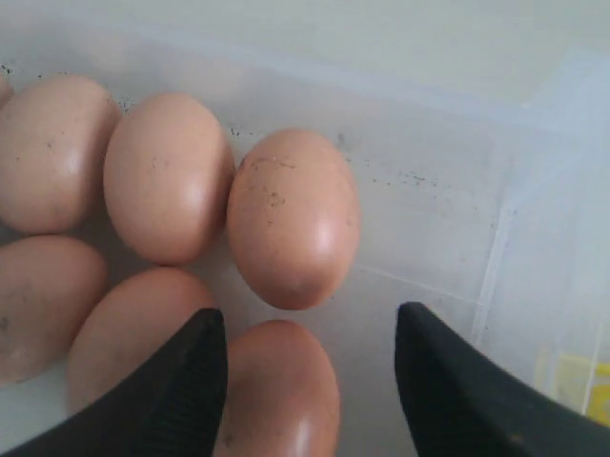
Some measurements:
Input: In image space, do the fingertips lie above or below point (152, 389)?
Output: above
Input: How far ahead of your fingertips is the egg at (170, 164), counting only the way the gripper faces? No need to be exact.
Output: roughly 3 cm
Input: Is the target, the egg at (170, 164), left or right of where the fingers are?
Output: left
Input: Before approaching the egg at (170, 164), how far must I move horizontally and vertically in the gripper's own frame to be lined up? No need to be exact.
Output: left by 4 cm; up by 4 cm
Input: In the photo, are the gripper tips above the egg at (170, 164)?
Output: no
